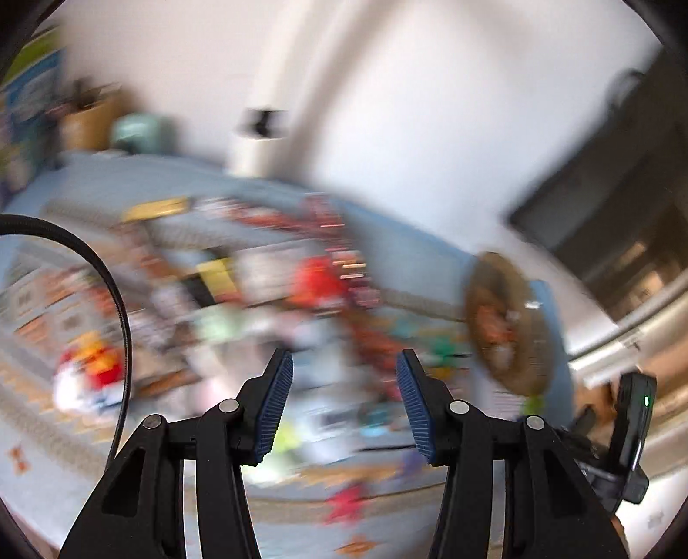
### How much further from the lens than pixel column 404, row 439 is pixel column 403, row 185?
11.5 centimeters

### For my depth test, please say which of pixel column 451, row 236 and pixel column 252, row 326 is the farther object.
pixel column 451, row 236

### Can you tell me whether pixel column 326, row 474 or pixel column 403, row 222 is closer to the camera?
pixel column 326, row 474

